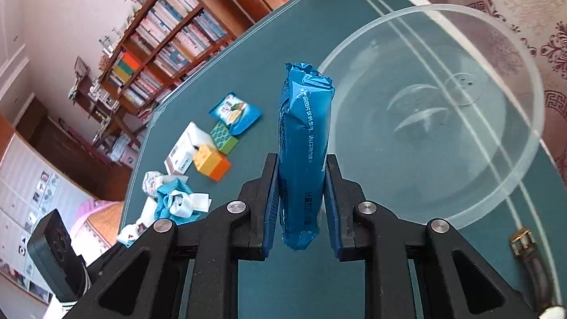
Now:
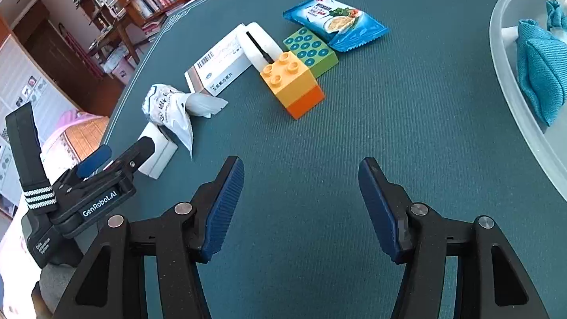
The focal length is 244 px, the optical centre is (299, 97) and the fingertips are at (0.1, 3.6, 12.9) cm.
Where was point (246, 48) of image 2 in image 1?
[192, 139]
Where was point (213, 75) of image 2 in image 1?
[178, 161]
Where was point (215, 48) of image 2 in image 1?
[178, 141]
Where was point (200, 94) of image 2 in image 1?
[172, 175]
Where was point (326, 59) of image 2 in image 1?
[229, 141]
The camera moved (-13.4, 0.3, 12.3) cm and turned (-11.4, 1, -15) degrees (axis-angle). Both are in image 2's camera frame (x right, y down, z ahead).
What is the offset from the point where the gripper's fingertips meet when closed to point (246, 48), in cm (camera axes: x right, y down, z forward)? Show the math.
Same point in image 1: (192, 139)
Lens distortion: too large to triangulate
Depth ≈ 21.3 cm
Right of the camera ≈ -4.8 cm
Down from the camera ≈ -4.4 cm
From the fingertips = (right, down, depth) − fingertips = (-4.8, -4.4, 21.3) − (0.1, 3.6, 12.9) = (-4.9, -8.0, 8.4) cm
Is that point where the fingertips would close? no
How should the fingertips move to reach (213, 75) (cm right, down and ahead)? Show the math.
Same point in image 1: (178, 161)
Lens distortion: too large to triangulate
Depth ≈ 26.0 cm
Right of the camera ≈ -9.7 cm
Down from the camera ≈ -2.4 cm
From the fingertips = (right, down, depth) − fingertips = (-9.7, -2.4, 26.0) − (0.1, 3.6, 12.9) = (-9.8, -6.0, 13.1) cm
Is that point where the fingertips would close? no
